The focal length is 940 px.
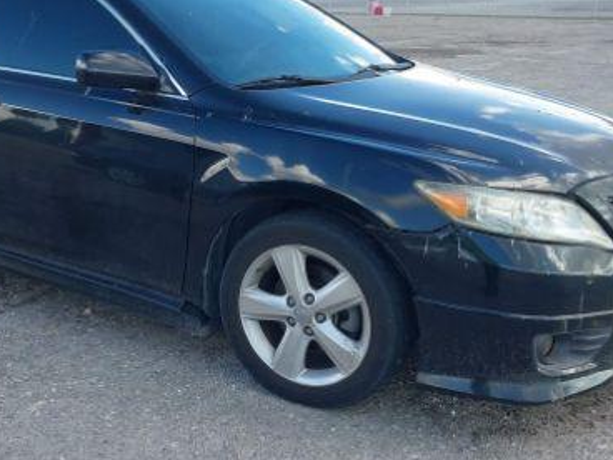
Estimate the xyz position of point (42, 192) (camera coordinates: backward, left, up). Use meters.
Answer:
(-3.96, 1.13, 0.16)

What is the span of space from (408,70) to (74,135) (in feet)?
5.34

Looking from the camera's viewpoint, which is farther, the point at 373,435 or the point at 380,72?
the point at 380,72

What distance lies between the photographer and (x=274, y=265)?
11.5ft

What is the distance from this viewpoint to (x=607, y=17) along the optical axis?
38809 millimetres

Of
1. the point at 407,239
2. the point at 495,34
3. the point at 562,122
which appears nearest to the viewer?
the point at 407,239

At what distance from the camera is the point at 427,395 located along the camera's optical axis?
12.0 ft

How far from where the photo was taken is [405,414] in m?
3.51

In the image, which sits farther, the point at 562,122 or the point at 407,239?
the point at 562,122

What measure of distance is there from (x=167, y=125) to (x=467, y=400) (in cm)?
154

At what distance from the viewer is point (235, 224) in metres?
3.55

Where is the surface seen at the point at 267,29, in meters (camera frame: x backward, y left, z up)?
(-4.24, 0.18, 0.90)

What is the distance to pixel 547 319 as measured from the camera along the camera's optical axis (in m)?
3.11

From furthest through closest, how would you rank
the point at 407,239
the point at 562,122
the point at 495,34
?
the point at 495,34 > the point at 562,122 > the point at 407,239

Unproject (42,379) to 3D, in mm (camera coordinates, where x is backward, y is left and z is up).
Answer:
(-3659, 1044, -591)

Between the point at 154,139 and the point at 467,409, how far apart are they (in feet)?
5.11

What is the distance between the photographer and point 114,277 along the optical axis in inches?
152

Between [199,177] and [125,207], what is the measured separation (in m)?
0.39

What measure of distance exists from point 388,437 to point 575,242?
915 millimetres

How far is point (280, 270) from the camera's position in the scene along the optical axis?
3427 millimetres

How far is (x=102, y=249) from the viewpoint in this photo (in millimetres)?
3854

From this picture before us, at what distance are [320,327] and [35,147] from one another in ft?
4.86

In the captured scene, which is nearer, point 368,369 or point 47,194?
point 368,369
